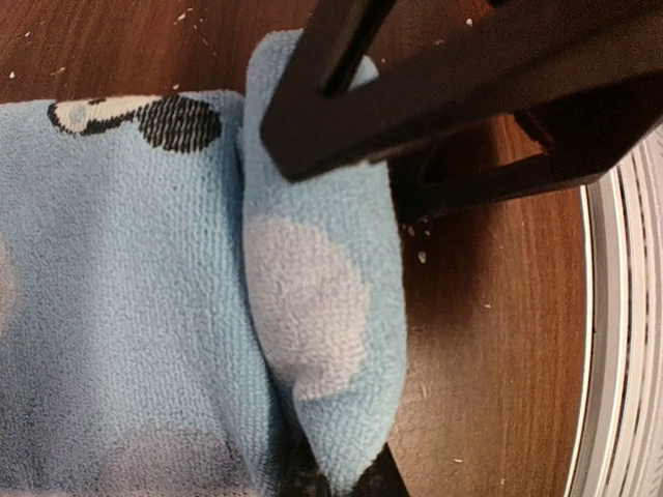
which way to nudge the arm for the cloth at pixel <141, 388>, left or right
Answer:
left
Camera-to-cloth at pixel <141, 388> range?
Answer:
7.7 centimeters
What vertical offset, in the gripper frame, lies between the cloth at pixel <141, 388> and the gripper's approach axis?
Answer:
up by 2.4 centimeters
